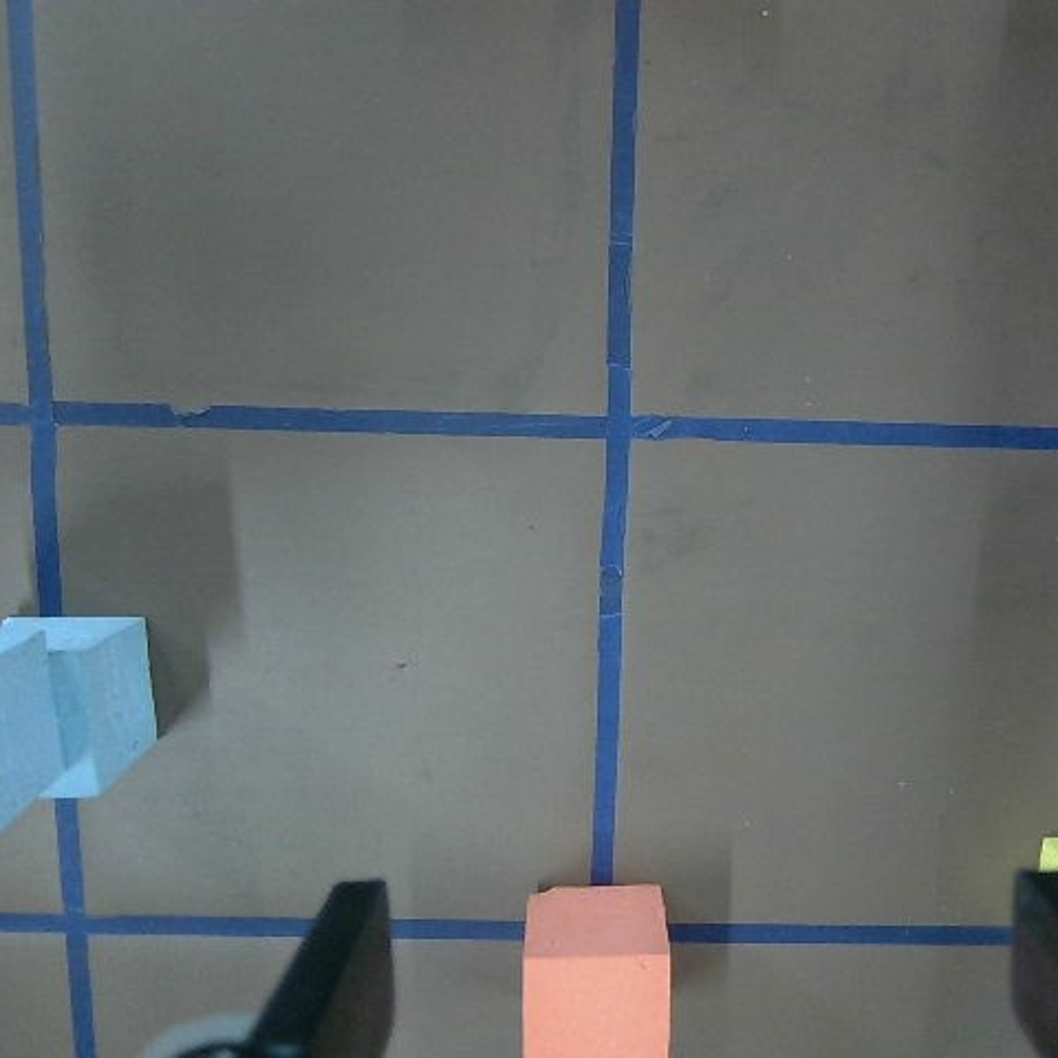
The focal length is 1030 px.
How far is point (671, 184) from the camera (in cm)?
42.5
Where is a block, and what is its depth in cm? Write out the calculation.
Location: (598, 942)
Edges: (523, 972), (668, 972)
Apparent size = 668 − 523 = 145 px
True size ≈ 6.0 cm
Depth = focal length × true size / apparent size = 1030 × 6.0 / 145 = 42.6 cm
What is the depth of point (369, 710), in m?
0.463
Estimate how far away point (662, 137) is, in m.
0.422
